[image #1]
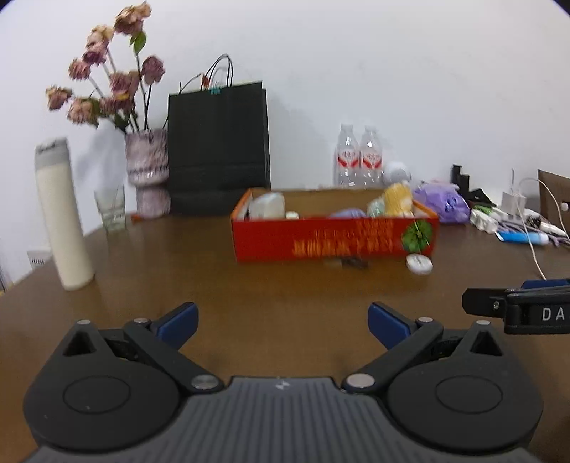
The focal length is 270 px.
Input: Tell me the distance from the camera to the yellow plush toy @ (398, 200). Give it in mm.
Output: I'd say 443 mm.
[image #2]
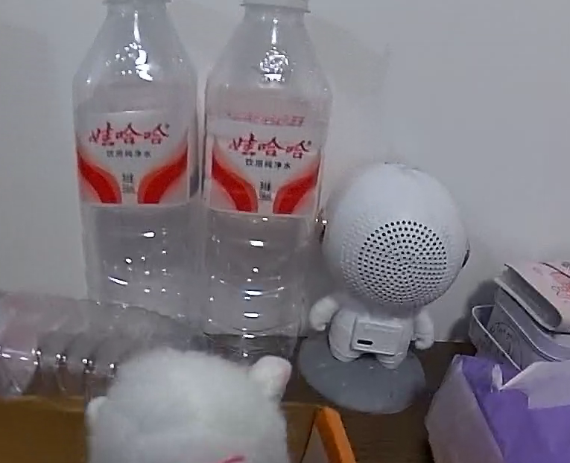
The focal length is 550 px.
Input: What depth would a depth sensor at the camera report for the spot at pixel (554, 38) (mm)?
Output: Estimated at 314 mm.
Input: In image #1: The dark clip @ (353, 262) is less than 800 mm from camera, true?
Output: Yes
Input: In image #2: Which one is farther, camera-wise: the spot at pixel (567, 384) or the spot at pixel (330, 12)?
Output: Looks like the spot at pixel (330, 12).
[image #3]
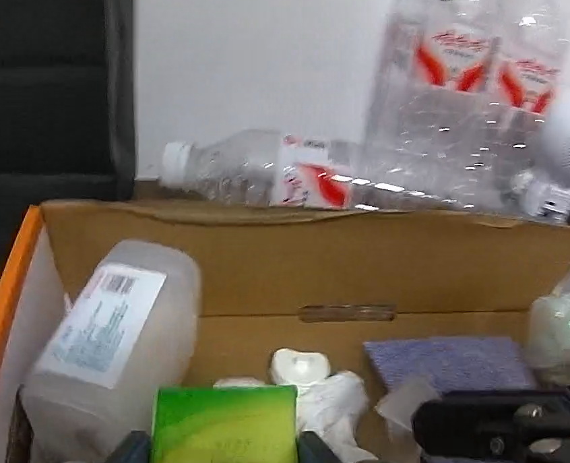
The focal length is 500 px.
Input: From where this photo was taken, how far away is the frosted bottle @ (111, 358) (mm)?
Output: Approximately 155 mm.
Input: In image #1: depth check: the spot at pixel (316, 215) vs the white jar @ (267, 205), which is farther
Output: The spot at pixel (316, 215) is further away.
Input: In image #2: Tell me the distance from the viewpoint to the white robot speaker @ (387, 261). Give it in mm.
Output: The depth is 282 mm.
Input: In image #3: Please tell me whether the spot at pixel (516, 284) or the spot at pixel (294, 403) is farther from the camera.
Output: The spot at pixel (516, 284).
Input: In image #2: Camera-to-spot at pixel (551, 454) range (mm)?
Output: It's about 210 mm away.
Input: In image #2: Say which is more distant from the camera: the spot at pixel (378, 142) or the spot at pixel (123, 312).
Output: The spot at pixel (378, 142) is farther.
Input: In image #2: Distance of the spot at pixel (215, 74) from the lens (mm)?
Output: It's 269 mm away.
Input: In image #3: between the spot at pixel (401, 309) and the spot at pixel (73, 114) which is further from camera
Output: The spot at pixel (401, 309) is the farther one.
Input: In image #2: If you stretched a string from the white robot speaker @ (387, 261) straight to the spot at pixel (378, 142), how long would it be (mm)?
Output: That's roughly 85 mm.
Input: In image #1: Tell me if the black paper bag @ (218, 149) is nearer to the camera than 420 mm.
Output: No
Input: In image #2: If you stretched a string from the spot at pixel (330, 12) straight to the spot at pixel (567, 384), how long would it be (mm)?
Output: That's roughly 225 mm.
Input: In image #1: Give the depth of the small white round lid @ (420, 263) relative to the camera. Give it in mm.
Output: Maybe 361 mm.
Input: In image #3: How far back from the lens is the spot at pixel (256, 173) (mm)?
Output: Looks like 306 mm.
